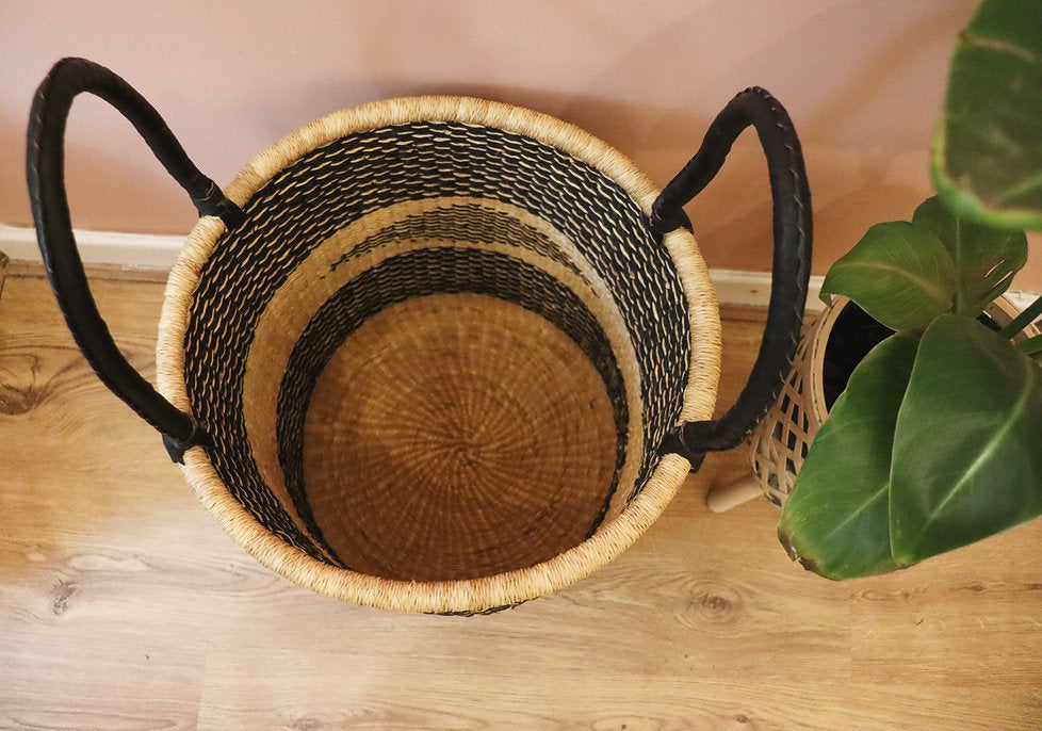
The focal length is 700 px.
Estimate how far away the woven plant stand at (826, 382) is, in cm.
69.8
